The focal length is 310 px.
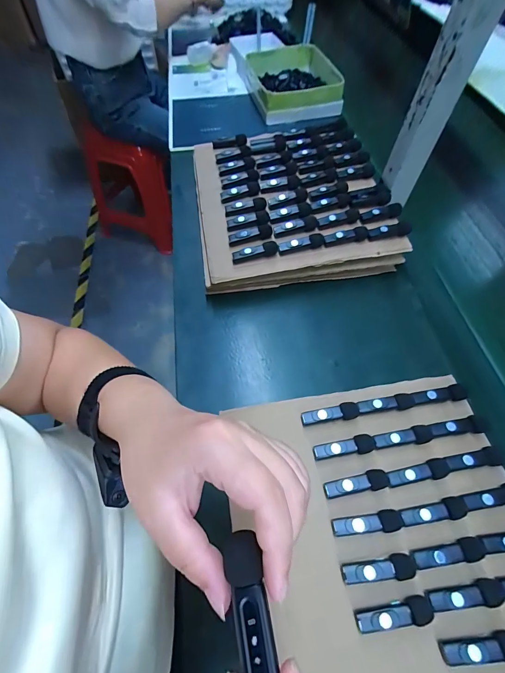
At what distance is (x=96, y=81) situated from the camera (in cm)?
105.7

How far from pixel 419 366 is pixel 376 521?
196mm

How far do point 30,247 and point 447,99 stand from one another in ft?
5.558

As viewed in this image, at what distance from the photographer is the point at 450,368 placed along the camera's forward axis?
404mm

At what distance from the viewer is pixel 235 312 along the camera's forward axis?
1.497 feet

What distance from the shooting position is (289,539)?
14.4 cm

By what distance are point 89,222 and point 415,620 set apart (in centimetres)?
186.4

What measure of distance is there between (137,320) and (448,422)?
3.917 ft

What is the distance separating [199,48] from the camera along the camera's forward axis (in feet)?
2.822

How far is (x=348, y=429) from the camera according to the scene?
354 mm

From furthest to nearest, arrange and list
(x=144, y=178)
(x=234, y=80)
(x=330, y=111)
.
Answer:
1. (x=144, y=178)
2. (x=234, y=80)
3. (x=330, y=111)

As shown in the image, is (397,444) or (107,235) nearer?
(397,444)

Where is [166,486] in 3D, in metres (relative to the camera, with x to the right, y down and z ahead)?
(-0.044, 0.078, 0.162)

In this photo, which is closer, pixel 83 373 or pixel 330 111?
pixel 83 373

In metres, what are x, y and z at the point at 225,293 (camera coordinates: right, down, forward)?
(-0.041, -0.065, 0.473)

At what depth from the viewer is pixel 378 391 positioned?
37.9cm

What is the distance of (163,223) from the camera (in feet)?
4.623

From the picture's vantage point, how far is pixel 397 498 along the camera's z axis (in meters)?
0.317

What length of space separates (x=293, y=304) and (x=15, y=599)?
39.3cm

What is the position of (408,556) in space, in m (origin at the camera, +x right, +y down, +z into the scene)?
(0.145, 0.205, 0.292)

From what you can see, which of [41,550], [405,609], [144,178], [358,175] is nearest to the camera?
[41,550]

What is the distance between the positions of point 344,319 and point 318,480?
21.8cm

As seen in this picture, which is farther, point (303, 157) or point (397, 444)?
point (303, 157)
